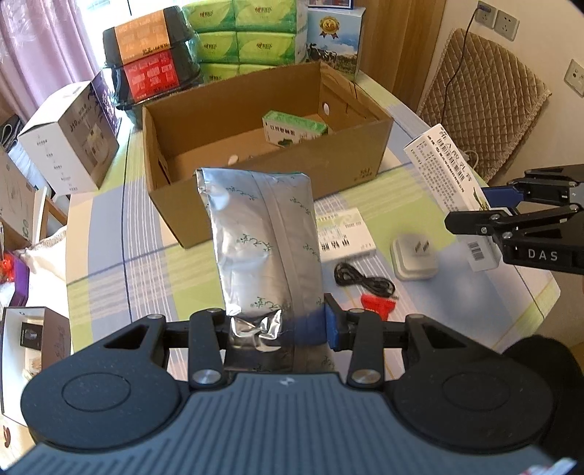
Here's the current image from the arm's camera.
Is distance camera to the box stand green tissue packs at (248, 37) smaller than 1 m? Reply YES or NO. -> YES
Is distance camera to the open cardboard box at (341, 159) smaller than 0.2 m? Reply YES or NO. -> NO
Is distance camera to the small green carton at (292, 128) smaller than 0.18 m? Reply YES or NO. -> NO
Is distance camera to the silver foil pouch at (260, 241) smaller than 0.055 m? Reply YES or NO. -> NO
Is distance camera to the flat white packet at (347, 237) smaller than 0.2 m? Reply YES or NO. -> NO
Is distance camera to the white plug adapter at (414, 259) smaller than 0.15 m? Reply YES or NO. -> NO
